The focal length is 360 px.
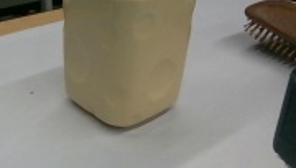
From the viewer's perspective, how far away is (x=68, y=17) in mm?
271

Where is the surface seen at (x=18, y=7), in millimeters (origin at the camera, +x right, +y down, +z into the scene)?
(-731, -438, 1942)

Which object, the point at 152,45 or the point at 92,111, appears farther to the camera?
the point at 92,111

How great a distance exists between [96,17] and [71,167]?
4.22 inches

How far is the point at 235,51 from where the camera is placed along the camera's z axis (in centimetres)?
45.2

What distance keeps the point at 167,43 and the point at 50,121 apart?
0.114 meters

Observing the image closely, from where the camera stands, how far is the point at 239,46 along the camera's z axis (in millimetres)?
466

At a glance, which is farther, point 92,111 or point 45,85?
point 45,85

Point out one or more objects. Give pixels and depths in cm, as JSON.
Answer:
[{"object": "cup", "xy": [128, 45], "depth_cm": 24.8}]

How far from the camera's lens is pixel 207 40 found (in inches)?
18.88

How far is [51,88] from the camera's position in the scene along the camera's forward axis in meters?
0.337

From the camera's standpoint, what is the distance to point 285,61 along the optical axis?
17.36 inches

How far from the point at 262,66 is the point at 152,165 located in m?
0.217

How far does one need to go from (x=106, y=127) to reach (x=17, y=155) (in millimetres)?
77

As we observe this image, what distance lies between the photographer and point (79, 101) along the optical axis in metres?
0.299

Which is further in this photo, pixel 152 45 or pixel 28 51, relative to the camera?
pixel 28 51

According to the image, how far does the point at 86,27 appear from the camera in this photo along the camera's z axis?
261 millimetres

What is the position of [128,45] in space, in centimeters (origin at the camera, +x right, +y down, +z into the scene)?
(-1.4, -2.6, 24.8)
